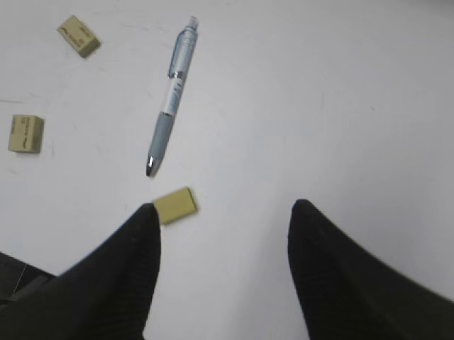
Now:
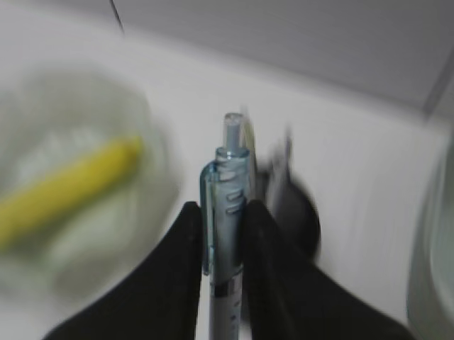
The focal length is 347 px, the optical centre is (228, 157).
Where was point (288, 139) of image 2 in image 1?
out of view
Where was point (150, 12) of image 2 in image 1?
out of view
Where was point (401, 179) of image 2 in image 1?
out of view
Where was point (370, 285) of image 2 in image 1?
out of view
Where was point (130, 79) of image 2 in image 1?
out of view
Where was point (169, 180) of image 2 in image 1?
out of view
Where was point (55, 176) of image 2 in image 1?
out of view
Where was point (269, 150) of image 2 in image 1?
out of view
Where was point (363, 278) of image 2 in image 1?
out of view
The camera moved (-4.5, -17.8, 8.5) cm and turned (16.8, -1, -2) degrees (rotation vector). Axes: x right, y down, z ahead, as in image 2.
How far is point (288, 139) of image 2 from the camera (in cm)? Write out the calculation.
In image 1: out of view, so can't triangulate
Depth by eye ≈ 31.2 cm
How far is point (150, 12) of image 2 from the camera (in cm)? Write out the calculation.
In image 1: out of view, so can't triangulate
Depth by eye ≈ 35.7 cm
